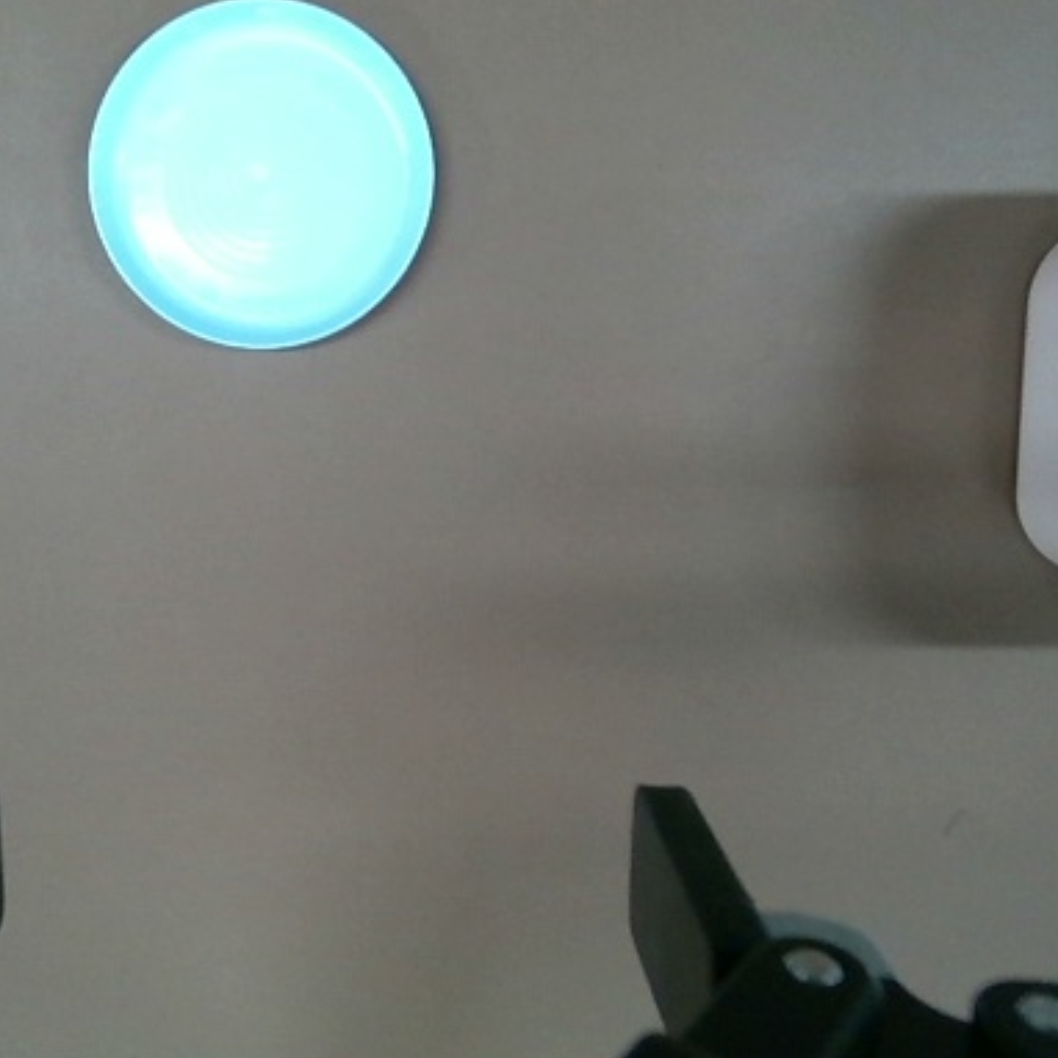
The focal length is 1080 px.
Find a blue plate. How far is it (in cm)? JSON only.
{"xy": [258, 139], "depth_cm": 58.4}
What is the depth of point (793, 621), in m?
0.616
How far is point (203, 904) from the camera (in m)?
0.633
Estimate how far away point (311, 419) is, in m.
0.604
